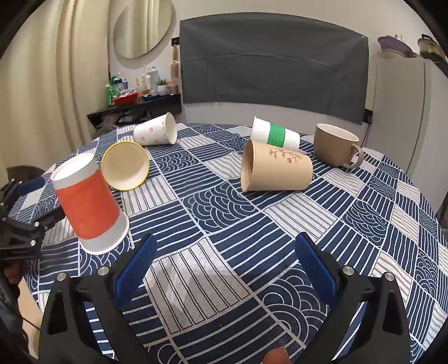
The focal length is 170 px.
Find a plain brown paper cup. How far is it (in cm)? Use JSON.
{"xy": [268, 167], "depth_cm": 19.2}
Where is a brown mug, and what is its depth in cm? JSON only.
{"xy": [335, 144], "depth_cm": 26.6}
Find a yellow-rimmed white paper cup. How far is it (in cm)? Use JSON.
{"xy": [125, 163], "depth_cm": 23.0}
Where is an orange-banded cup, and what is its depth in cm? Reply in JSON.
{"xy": [97, 219], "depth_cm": 13.0}
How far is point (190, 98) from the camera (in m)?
0.996
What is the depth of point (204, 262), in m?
0.145
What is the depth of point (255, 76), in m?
0.810
